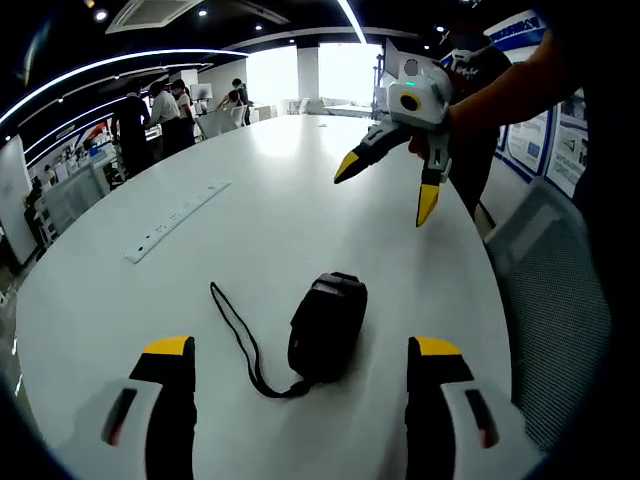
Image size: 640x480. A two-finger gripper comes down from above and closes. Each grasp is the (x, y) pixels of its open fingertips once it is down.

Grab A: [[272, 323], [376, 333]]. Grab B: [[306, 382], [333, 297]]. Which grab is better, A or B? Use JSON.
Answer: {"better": "A", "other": "finger_hits_object"}

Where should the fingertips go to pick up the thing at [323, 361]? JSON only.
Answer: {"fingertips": [[283, 317], [370, 326]]}

